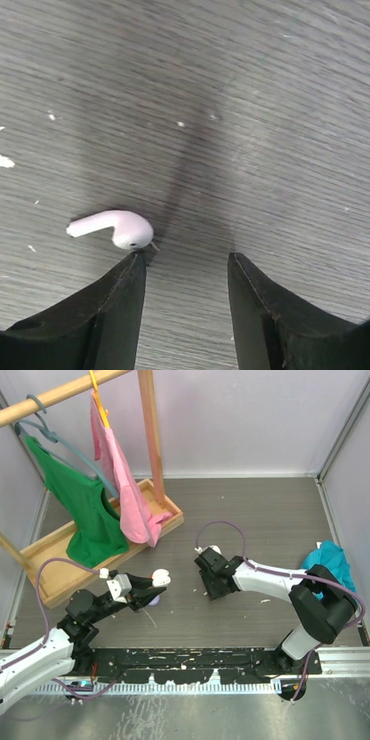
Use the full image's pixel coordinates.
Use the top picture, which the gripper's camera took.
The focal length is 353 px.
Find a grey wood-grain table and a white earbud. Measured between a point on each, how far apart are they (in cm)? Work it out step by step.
Grey wood-grain table: pixel (313, 132), depth ≈ 13.1 cm
White earbud: pixel (129, 227), depth ≈ 14.0 cm
Offset across the image ≈ 7.9 cm
Depth offset = 14.0 − 13.1 = 0.9 cm
Total distance = √(offset across the image² + depth offset²) = √(7.9² + 0.9²) = 8.0 cm
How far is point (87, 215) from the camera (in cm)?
13.9
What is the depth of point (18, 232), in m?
0.14
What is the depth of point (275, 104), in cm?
12.5
